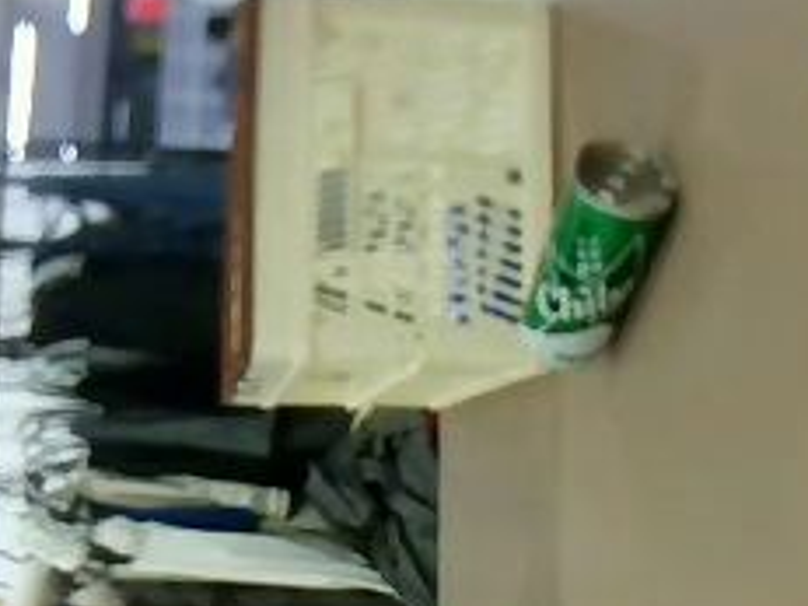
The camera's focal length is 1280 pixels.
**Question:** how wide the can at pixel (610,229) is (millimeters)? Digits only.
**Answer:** 51

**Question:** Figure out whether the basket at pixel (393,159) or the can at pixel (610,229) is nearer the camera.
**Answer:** can

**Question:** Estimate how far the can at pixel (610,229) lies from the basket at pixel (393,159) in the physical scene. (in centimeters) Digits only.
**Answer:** 22.7

